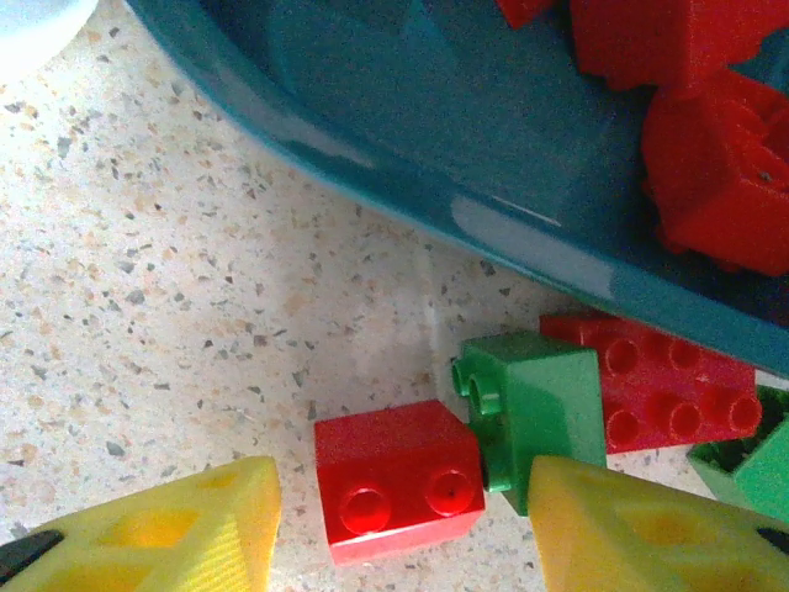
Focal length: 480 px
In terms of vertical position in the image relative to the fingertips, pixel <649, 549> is further down.
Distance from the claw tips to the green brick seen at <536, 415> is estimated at 29 millimetres.
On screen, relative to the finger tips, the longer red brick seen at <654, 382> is higher.
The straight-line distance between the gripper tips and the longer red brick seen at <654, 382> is 62 millimetres.
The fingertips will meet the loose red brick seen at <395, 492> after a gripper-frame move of 2 millimetres left, 1 millimetre down and 2 millimetres back.
